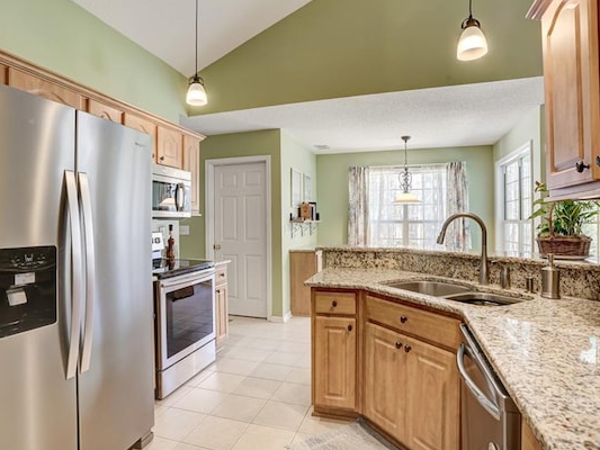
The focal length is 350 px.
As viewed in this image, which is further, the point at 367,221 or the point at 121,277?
the point at 367,221

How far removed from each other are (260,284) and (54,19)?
3401 mm

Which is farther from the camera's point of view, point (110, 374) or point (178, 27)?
point (178, 27)

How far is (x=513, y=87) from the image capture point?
3.26 m

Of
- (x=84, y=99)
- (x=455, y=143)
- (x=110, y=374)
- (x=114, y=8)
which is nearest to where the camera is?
(x=110, y=374)

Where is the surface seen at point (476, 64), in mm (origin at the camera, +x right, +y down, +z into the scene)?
(1569, -1426, 3140)

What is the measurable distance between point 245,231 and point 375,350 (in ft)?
9.85

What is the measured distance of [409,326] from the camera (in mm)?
1843

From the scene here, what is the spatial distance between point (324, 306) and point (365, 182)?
442 centimetres

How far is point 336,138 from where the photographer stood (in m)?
5.26

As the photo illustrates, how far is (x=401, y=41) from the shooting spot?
3.32m

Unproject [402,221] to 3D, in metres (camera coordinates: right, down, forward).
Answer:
(1.83, -0.07, 6.30)

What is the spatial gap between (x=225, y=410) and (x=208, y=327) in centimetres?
84

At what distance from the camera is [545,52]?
1501 millimetres

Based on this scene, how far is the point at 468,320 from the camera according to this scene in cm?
140

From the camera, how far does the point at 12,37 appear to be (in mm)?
2230

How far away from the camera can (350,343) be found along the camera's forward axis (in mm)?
2178

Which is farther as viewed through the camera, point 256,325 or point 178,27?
point 256,325

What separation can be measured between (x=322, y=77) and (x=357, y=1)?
0.76m

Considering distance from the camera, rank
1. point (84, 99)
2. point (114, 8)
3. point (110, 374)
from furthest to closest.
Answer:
point (114, 8)
point (84, 99)
point (110, 374)

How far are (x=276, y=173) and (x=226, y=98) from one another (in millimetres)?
1133

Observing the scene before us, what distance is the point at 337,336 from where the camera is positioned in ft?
7.24

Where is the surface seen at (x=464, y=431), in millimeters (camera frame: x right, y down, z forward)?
(689, 868, 1487)
